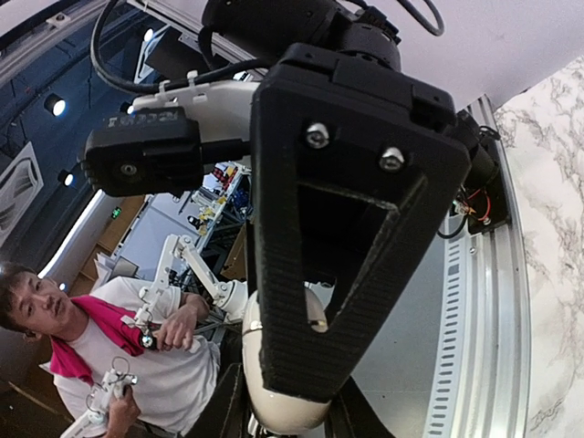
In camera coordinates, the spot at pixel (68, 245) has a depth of 372 centimetres.
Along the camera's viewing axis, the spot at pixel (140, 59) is 357 centimetres out.
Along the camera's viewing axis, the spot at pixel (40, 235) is 340 centimetres out.
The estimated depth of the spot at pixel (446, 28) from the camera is 44 centimetres.
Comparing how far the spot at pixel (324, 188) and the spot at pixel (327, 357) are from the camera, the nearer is the spot at pixel (327, 357).
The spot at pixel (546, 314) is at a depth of 24 centimetres.
